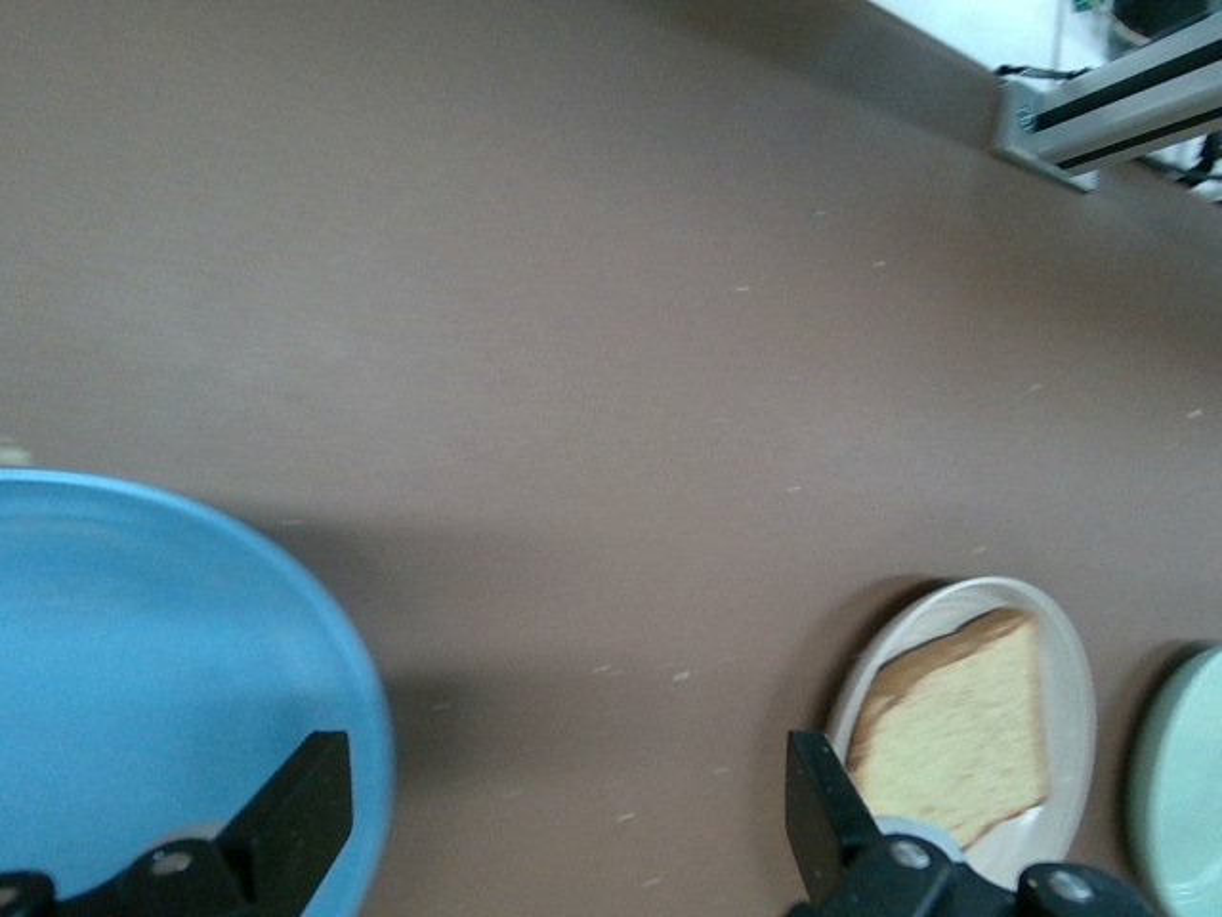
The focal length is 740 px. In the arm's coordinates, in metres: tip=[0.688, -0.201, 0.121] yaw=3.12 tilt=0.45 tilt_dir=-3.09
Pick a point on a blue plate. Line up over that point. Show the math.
Blue plate: pixel (176, 650)
Going straight down, the gripper lands at: (445, 616)
Offset right in the picture ≈ -0.088 m
Offset up in the picture ≈ 0.003 m
Picture right, in the arm's axes = (cos(yaw), sin(yaw)) = (cos(3.12), sin(3.12)) = (-1.000, 0.022)
Picture up, in the arm's axes = (-sin(yaw), cos(yaw)) = (-0.022, -1.000)
Move = offset right × picture right + offset up × picture up = -0.088 × (-1.000, 0.022) + 0.003 × (-0.022, -1.000) = (0.088, -0.005) m
New position = tip + move = (0.688, -0.201) + (0.088, -0.005) = (0.776, -0.206) m
Length of the move = √(0.088² + (-0.005)²) = 0.088 m
Already lined up (within 0.02 m)? 0.088 ≥ 0.02, so no
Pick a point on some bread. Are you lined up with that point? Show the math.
Bread: pixel (948, 734)
Going straight down, the gripper lands at: (445, 616)
Offset right in the picture ≈ 0.247 m
Offset up in the picture ≈ -0.089 m
Picture right, in the arm's axes = (cos(yaw), sin(yaw)) = (cos(3.12), sin(3.12)) = (-1.000, 0.022)
Picture up, in the arm's axes = (-sin(yaw), cos(yaw)) = (-0.022, -1.000)
Move = offset right × picture right + offset up × picture up = 0.247 × (-1.000, 0.022) + (-0.089) × (-0.022, -1.000) = (-0.245, 0.094) m
New position = tip + move = (0.688, -0.201) + (-0.245, 0.094) = (0.443, -0.107) m
Length of the move = √((-0.245)² + 0.094²) = 0.262 m
Lined up (within 0.02 m)? 0.262 ≥ 0.02, so no
